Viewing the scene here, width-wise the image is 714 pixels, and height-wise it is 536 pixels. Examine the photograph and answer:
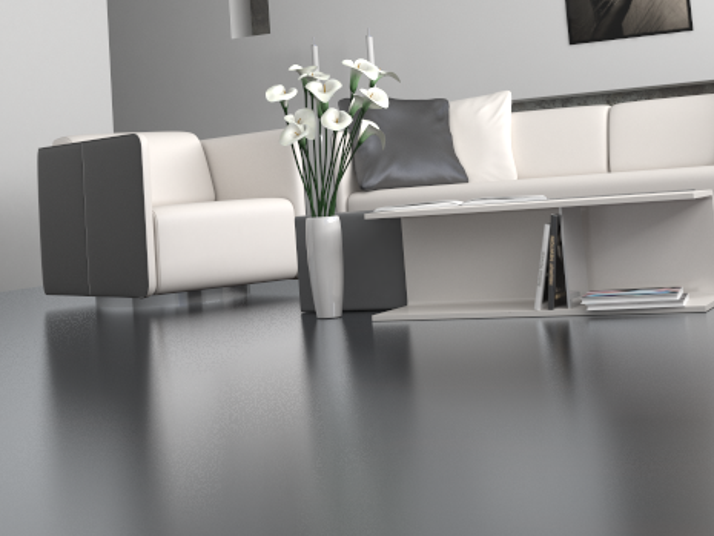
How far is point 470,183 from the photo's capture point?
5906mm

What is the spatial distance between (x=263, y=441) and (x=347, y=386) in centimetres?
57

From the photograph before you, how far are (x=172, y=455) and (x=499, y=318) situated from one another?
1.87m

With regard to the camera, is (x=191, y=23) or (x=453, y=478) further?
(x=191, y=23)

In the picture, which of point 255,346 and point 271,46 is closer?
point 255,346

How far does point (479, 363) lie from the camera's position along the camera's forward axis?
2992 mm

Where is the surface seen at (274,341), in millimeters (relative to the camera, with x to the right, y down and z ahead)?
(-223, 192, 3720)

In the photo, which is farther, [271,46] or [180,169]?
[271,46]

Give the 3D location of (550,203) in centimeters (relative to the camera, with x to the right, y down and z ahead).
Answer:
(54, -18, 384)

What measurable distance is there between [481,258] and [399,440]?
6.92ft

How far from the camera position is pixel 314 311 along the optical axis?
14.9 ft

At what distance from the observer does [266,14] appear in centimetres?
935

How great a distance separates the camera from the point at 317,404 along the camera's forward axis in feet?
8.46

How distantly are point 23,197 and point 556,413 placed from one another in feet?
17.7

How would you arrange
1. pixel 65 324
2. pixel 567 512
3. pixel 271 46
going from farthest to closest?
pixel 271 46
pixel 65 324
pixel 567 512

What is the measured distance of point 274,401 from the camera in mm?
2652

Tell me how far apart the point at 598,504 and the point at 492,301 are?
2.57m

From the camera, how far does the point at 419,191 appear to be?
5.97 meters

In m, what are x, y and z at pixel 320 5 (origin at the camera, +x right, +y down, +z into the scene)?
(-0.24, -1.73, 8.85)

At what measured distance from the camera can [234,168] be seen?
19.0 feet

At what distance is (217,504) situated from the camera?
1.81 m

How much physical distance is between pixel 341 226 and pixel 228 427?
2117 millimetres

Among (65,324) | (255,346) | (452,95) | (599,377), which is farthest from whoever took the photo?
(452,95)
